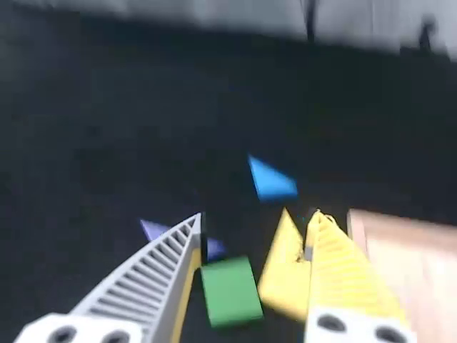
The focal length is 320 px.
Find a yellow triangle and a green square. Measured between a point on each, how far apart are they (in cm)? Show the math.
Yellow triangle: at (285, 265), depth ≈ 24.7 cm
Green square: at (230, 291), depth ≈ 22.5 cm
Offset across the image ≈ 4.4 cm
Depth offset = 24.7 − 22.5 = 2.2 cm
Distance = √(offset across the image² + depth offset²) = √(4.4² + 2.2²) = 4.9 cm
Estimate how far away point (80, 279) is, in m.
0.239
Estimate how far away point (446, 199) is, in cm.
29.5
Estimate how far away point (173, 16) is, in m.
0.508
